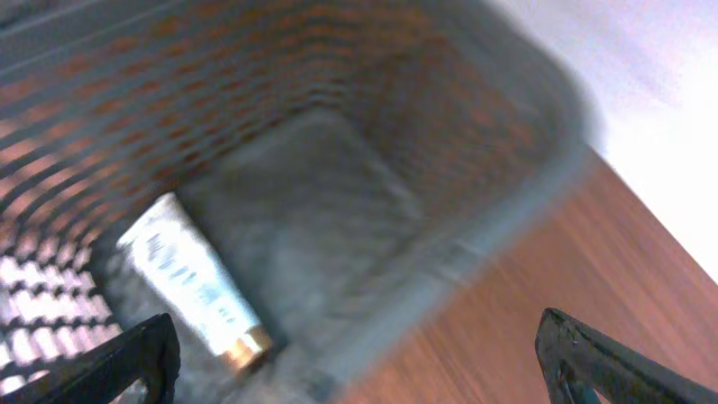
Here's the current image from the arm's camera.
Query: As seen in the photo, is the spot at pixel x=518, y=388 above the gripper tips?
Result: No
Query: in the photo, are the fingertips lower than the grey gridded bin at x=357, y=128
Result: Yes
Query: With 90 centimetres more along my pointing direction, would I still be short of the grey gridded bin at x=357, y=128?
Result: No
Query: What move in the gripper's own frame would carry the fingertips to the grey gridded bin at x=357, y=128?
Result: 0.5 centimetres left, 5.3 centimetres down, 41.0 centimetres forward
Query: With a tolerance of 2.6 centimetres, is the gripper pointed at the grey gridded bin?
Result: No
